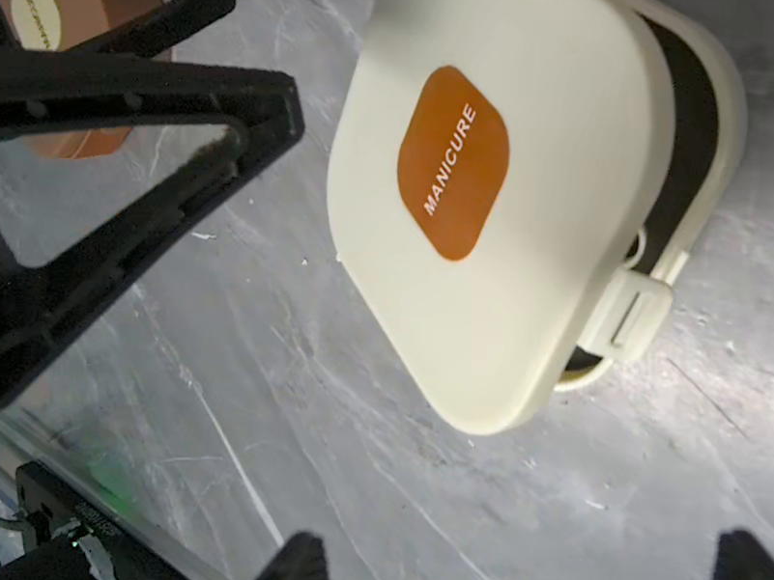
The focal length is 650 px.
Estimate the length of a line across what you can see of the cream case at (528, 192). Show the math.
Real span ~ 10.0 cm
Edges: (339, 121), (690, 253)
Span in the image = sqrt((690 - 339)**2 + (253 - 121)**2) = 375 px
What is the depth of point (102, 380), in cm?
37.6
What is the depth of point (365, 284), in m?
0.179
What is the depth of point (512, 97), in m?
0.142
